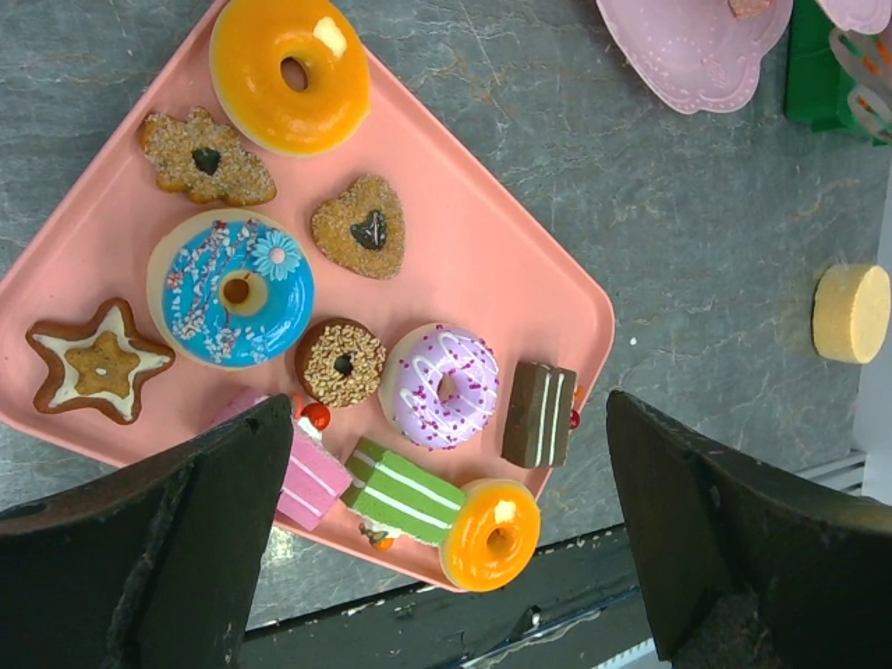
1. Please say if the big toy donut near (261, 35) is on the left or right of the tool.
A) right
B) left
B
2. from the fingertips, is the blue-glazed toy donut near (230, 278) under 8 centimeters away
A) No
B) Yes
A
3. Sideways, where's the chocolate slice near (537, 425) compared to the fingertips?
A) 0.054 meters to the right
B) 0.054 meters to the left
A
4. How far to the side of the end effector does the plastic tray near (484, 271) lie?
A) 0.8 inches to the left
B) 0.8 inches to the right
B
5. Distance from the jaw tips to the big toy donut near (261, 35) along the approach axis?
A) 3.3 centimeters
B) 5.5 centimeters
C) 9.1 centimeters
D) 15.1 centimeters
D
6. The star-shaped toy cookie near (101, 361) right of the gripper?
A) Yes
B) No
B
